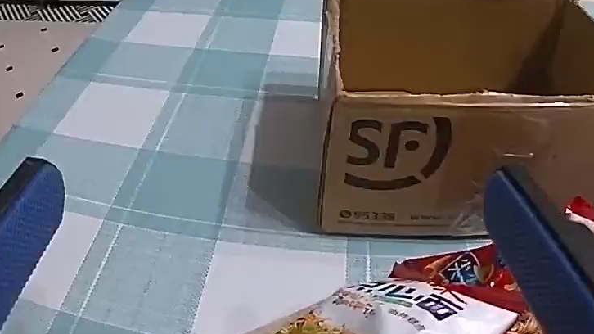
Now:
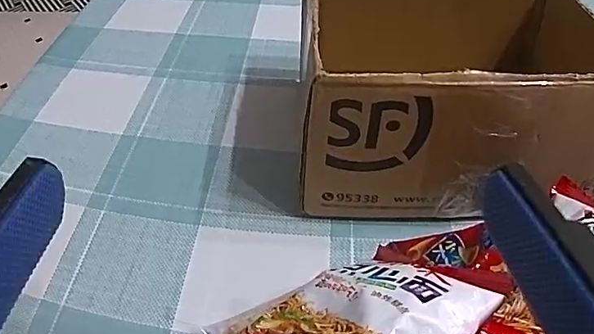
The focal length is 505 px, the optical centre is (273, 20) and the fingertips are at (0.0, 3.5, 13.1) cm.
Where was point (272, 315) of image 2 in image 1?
[289, 331]
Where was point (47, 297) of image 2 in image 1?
[64, 308]
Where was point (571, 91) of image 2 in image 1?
[587, 112]
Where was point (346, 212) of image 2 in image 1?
[363, 229]
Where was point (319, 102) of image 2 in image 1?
[339, 122]
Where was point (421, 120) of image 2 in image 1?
[439, 140]
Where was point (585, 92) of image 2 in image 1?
out of view
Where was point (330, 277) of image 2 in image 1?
[347, 294]
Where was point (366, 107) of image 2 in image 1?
[385, 127]
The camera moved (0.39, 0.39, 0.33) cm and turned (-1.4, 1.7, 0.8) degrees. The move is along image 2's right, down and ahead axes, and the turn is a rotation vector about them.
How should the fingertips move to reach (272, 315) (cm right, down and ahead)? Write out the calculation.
Same point in image 1: (289, 331)
Lens distortion: too large to triangulate
Depth by eye ≈ 21.6 cm
Right of the camera ≈ -0.1 cm
Down from the camera ≈ 14.4 cm
From the fingertips = (right, down, depth) - fingertips = (-0.1, 14.4, 21.6) - (0.0, 3.5, 13.1) = (-0.1, 10.9, 8.5) cm
Between the fingers? no
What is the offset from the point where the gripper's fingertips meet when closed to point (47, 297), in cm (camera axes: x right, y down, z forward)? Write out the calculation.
Same point in image 1: (64, 308)
Lens distortion: too large to triangulate
Depth by eye ≈ 25.3 cm
Right of the camera ≈ -13.8 cm
Down from the camera ≈ 17.0 cm
From the fingertips = (right, down, depth) - fingertips = (-13.8, 17.0, 25.3) - (0.0, 3.5, 13.1) = (-13.8, 13.5, 12.2) cm
Between the fingers? no
